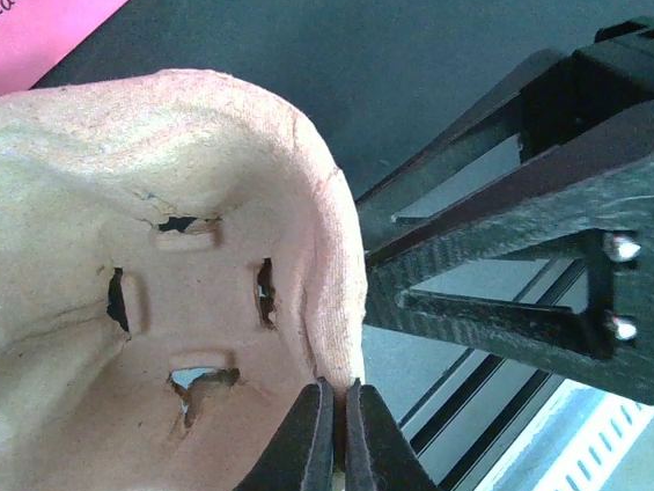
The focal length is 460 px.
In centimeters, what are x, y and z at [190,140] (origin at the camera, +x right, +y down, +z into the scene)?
(-2.6, -2.0, 8.6)

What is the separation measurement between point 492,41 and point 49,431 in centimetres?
24.5

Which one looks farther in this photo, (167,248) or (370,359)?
(370,359)

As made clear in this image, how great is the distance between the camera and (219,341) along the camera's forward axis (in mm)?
135

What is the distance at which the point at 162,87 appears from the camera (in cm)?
7.9

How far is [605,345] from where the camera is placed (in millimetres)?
98

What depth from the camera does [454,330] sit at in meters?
0.110

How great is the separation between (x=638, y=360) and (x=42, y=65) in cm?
19.5

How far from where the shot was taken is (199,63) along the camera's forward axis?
180 millimetres

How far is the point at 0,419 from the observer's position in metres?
0.101

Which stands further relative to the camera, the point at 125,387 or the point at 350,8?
the point at 350,8

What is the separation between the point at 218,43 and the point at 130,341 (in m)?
0.120

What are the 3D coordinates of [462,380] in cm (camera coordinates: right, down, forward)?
(6.9, 6.8, 22.6)

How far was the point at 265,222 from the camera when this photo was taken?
12.5cm

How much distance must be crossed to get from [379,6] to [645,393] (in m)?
0.186

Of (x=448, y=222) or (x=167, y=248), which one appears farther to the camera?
(x=167, y=248)

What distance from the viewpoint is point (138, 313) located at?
5.28 inches
